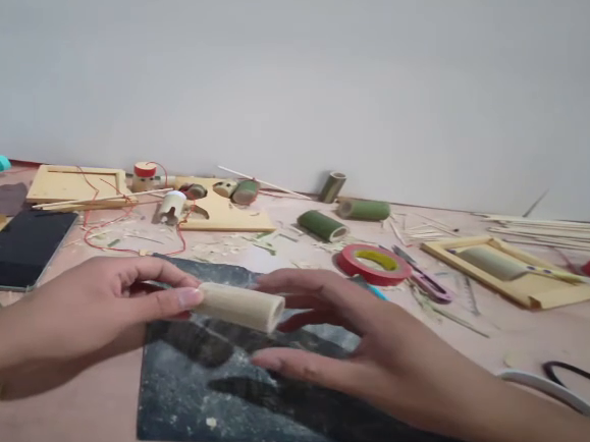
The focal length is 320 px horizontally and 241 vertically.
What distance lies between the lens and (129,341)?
228 millimetres

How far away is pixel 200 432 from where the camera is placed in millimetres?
193

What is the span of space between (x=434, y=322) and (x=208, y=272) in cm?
22.4

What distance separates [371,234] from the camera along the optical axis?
530 mm

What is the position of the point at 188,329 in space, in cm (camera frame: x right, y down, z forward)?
(-8.5, 12.2, 26.1)

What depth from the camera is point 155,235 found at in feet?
1.21

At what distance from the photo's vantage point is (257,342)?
274 millimetres

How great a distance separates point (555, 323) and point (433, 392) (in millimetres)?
296

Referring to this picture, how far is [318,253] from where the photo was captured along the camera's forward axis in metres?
0.44

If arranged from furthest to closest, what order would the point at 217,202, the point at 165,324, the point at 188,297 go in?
1. the point at 217,202
2. the point at 165,324
3. the point at 188,297

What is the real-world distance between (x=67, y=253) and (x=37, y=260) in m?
0.04

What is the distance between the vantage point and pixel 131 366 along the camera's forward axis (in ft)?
0.70

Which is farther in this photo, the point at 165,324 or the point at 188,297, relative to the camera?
the point at 165,324

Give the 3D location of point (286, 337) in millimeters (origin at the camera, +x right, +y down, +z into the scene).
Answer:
(-8, 132, 292)

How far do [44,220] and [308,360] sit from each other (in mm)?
341

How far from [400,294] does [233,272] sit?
17.9cm

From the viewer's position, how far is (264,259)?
0.39 metres

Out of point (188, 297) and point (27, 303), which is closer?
point (27, 303)

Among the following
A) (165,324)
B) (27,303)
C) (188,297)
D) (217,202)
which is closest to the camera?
(27,303)

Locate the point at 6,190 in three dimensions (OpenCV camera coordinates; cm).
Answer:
(-40.5, -6.1, 35.9)

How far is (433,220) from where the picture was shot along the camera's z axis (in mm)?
632

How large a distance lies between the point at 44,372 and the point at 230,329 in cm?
15.1
